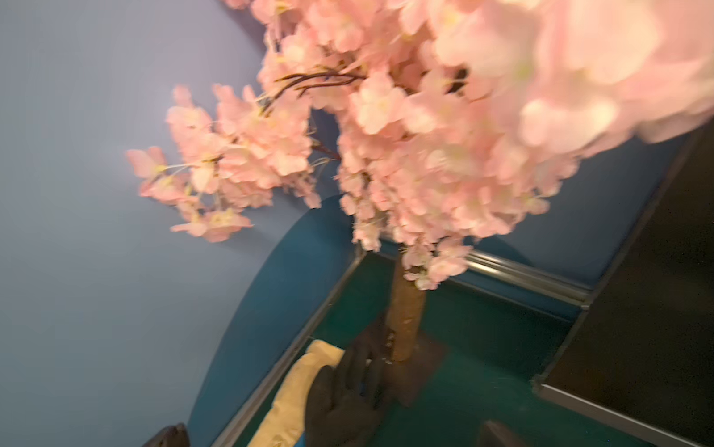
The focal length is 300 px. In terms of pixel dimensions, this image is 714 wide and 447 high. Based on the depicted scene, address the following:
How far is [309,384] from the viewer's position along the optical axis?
0.437m

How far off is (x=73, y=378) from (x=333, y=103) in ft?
1.143

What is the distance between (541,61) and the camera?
0.284ft

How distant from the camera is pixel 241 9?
28.2 cm

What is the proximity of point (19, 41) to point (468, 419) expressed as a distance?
588 millimetres

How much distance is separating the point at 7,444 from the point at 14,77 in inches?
10.91

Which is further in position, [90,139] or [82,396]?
[82,396]

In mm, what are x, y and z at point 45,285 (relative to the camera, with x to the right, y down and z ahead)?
(-258, 47, 224)

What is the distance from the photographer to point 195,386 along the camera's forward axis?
1.243ft

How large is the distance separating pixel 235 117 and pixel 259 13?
9.4cm

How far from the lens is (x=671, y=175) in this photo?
208 millimetres

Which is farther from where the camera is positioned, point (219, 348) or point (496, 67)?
point (219, 348)

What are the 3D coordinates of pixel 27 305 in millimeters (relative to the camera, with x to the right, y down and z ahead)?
(-266, 60, 216)

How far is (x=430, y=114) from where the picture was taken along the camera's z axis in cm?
16.7

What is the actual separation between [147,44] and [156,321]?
10.12 inches

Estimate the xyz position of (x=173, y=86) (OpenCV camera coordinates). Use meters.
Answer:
(-0.151, -0.104, 0.247)

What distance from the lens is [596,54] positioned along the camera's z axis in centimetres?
8.2

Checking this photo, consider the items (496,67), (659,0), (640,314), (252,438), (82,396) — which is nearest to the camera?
(659,0)

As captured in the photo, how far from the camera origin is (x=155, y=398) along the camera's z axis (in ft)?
1.101

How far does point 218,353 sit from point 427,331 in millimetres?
364

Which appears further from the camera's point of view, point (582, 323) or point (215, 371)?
point (215, 371)

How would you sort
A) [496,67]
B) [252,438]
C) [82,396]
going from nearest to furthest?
[496,67], [82,396], [252,438]

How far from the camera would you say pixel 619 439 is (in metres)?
0.425
